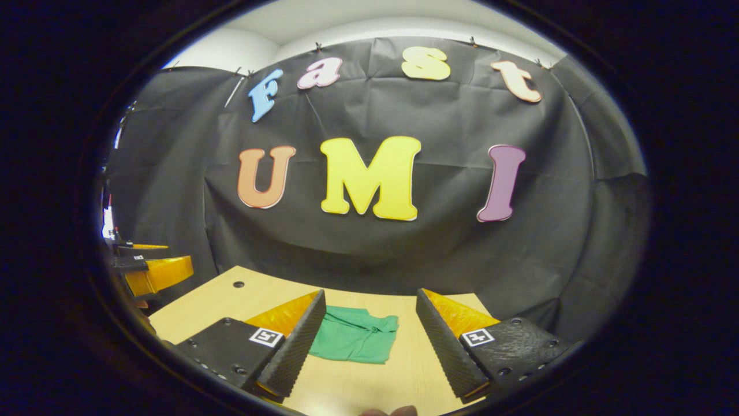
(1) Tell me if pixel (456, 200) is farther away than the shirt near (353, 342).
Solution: yes
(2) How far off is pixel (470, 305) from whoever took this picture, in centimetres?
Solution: 55.3 cm
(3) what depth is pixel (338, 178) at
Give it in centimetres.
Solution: 63.8 cm
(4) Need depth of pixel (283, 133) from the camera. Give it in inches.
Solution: 25.9 in
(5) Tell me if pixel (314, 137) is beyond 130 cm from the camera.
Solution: no
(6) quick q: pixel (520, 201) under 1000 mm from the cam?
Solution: yes
